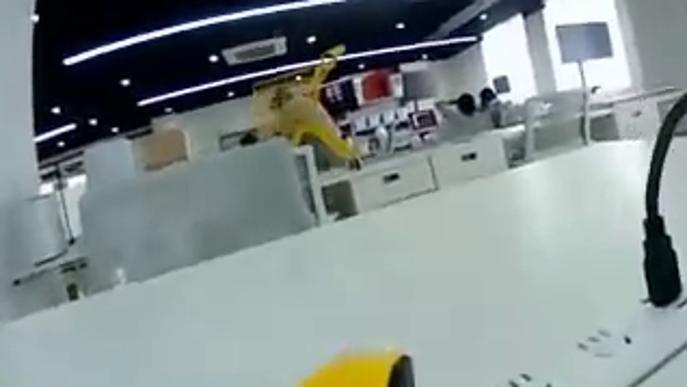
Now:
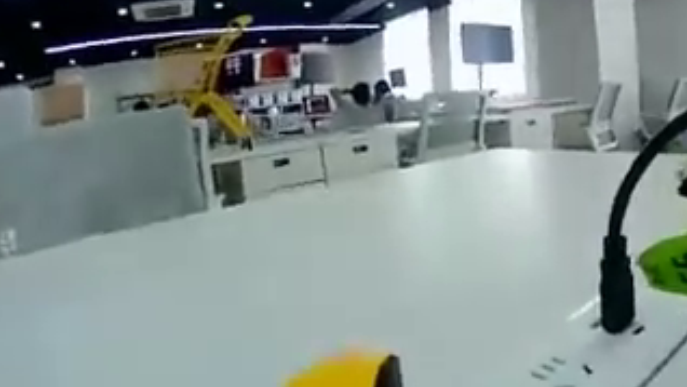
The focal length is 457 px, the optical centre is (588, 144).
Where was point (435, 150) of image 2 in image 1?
[543, 150]
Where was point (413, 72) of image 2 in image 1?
[516, 77]
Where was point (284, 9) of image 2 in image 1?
[377, 34]
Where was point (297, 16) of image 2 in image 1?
[390, 39]
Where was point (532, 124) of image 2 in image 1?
[638, 115]
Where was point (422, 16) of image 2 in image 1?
[517, 22]
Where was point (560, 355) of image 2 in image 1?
[606, 329]
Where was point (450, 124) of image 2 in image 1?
[556, 124]
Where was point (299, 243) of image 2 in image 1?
[398, 249]
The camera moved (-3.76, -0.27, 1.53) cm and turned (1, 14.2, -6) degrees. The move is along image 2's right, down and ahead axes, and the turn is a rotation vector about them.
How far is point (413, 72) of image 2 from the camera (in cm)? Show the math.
Match in image 1: (516, 77)
Lens distortion: too large to triangulate
Depth by eye: about 613.6 cm
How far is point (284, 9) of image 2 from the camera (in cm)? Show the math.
Match in image 1: (377, 34)
Lens distortion: too large to triangulate
Depth by eye: about 516.3 cm
